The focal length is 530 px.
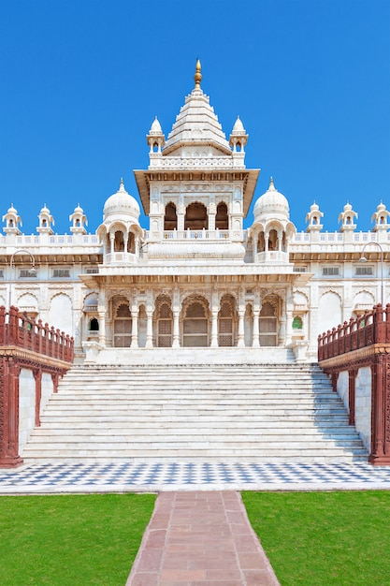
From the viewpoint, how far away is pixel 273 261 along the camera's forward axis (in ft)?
103

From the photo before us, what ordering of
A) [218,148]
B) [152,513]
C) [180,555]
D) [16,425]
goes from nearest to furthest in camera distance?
[180,555] < [152,513] < [16,425] < [218,148]

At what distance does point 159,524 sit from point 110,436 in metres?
8.31

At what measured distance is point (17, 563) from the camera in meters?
7.01

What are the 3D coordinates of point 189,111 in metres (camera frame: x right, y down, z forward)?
(-0.41, -13.24, 38.88)

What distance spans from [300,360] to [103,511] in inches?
686

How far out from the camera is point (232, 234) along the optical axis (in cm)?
3484

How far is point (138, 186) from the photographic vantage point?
37938mm

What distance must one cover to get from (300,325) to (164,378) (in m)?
17.5

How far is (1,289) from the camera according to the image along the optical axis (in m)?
36.9

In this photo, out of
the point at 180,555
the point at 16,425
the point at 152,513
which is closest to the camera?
the point at 180,555

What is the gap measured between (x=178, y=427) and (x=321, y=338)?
28.9 feet

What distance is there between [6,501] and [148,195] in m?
30.6

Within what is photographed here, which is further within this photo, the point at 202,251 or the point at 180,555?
the point at 202,251

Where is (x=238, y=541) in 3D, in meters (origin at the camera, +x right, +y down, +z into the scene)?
(0.65, 3.65, 7.82)

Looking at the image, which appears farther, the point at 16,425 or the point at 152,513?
the point at 16,425

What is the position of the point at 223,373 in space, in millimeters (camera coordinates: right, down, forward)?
(1145, 3159, 21000)

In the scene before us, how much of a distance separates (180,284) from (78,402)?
40.4 ft

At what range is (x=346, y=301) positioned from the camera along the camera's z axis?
36.0m

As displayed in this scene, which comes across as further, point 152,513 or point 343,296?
point 343,296

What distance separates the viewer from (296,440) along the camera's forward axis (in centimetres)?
1638

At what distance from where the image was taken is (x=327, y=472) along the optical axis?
13.8 m

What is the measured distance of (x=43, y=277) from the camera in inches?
1453
